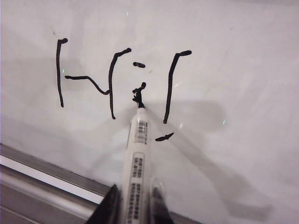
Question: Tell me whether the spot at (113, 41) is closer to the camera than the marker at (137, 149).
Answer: No

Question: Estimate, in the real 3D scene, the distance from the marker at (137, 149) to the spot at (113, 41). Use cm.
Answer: Roughly 8.3 cm

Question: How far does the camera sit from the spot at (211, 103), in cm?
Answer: Roughly 15.7 cm

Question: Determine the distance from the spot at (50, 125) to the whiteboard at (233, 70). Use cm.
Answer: Roughly 18.0 cm

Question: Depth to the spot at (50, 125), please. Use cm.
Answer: Roughly 21.7 cm

